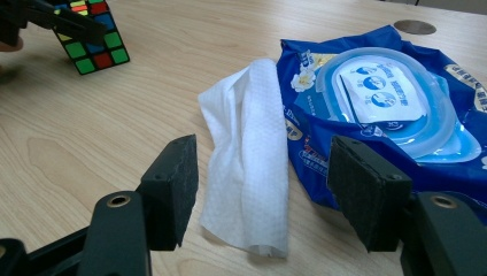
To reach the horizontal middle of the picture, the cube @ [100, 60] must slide right.
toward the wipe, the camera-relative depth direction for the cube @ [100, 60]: closer
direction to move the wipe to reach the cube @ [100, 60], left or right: left
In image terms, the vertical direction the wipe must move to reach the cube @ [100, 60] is up.
